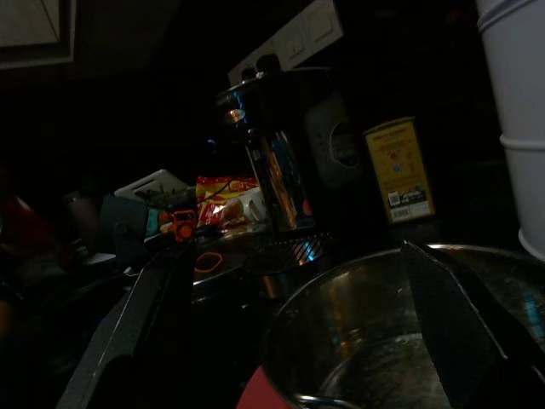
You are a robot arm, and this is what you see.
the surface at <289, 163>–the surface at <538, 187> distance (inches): 10.6
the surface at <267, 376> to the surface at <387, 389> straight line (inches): 3.2
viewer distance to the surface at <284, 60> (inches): 28.0
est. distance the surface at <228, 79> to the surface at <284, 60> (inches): 9.7
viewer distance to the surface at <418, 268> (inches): 3.8
